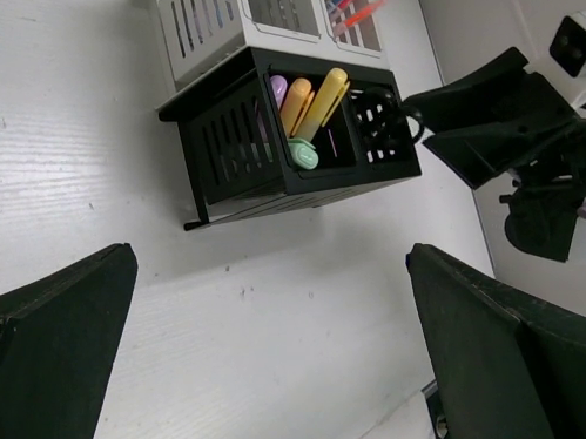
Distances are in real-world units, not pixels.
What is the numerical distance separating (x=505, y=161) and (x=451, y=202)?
1.319ft

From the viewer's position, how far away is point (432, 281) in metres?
0.129

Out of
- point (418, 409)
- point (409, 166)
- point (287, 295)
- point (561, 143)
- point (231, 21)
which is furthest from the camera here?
point (418, 409)

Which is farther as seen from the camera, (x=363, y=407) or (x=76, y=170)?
(x=363, y=407)

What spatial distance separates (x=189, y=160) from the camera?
0.401 meters

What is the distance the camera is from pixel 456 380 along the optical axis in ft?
0.368

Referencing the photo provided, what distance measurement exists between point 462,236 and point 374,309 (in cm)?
29.2

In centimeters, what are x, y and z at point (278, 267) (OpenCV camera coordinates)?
(-1.4, 4.7, 46.2)

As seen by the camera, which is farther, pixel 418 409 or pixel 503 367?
pixel 418 409

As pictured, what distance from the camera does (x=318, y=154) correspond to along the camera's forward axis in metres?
0.391

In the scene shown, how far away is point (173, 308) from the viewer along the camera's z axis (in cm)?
37.2

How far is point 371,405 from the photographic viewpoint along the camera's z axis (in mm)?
519

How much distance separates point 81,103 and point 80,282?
0.936 feet

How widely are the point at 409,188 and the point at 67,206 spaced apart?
0.484m

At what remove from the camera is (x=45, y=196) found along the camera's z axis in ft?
1.048

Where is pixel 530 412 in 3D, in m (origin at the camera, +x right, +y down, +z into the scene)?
(0.040, 0.032, 0.078)

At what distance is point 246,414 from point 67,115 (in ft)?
0.936

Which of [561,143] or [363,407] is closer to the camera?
[561,143]

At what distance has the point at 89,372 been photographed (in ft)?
0.384

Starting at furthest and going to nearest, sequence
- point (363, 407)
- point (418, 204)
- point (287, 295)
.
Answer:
1. point (418, 204)
2. point (363, 407)
3. point (287, 295)

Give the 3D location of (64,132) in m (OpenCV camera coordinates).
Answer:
(-0.171, -0.065, 0.337)

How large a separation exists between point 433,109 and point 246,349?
266mm

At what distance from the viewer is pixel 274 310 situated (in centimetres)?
44.7
